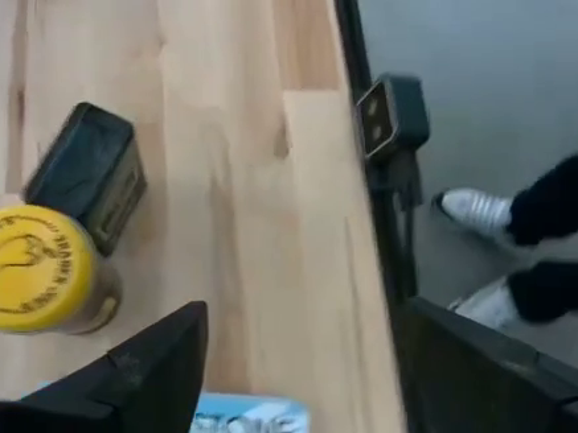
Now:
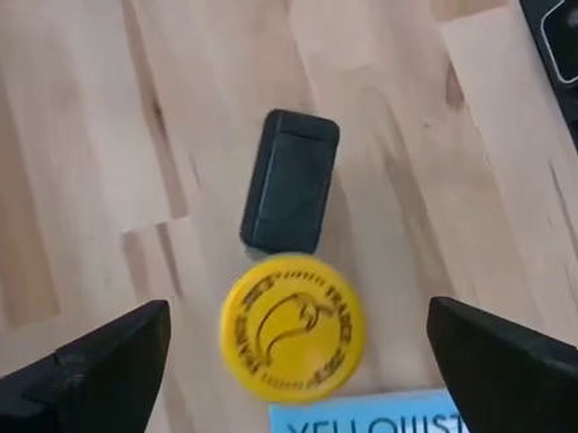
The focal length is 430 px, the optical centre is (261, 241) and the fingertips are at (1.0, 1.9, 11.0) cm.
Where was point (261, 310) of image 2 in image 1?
out of view
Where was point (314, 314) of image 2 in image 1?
[38, 255]
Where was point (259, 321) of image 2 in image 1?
out of view
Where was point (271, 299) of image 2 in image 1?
[6, 234]
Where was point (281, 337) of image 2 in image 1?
[3, 268]
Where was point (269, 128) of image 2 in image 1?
[75, 116]
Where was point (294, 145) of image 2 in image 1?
[91, 134]
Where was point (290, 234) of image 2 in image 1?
[63, 199]
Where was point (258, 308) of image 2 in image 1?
out of view
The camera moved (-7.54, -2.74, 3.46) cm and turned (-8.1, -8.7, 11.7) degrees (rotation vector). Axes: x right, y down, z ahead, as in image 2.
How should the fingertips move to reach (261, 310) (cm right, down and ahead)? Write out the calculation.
Match in image 1: out of view, so can't triangulate
Depth by eye ≈ 13.8 cm
Right of the camera = (x - centre x) × depth / focal length = (261 - 261) × 13.8 / 430 = 0.0 cm
Down from the camera = (y - centre y) × depth / focal length = (310 - 241) × 13.8 / 430 = 2.2 cm
From the fingertips = (right, down, depth) - fingertips = (0.0, 2.2, 13.8) - (1.0, 1.9, 11.0) = (-1.0, 0.3, 2.8) cm
Between the fingers? no
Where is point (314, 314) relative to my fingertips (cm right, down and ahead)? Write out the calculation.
Match in image 1: (38, 255)
Lens distortion: small
Corrected for the turn = (38, 255) rotated by (8.1, 8.7, -11.7) degrees = (116, 231)
Parallax in x = 116 - 314 = -198 px
Pixels from centre = 116 - 261 = -145 px
Depth = (focal length × move right - pixels from centre × move ahead) / parallax = (430 × (-7.54) - (-145) × 3.46) / (-198) = (-3242.2 - (-501.7)) / (-198) = -2740.5 / (-198) = 13.8 cm
Right of the camera = (x - centre x) × depth / focal length = (314 - 261) × 13.8 / 430 = 1.7 cm
Down from the camera = (y - centre y) × depth / focal length = (314 - 241) × 13.8 / 430 = 2.3 cm
From the fingertips = (right, down, depth) - fingertips = (1.7, 2.3, 13.8) - (1.0, 1.9, 11.0) = (0.7, 0.4, 2.8) cm
Between the fingers? no
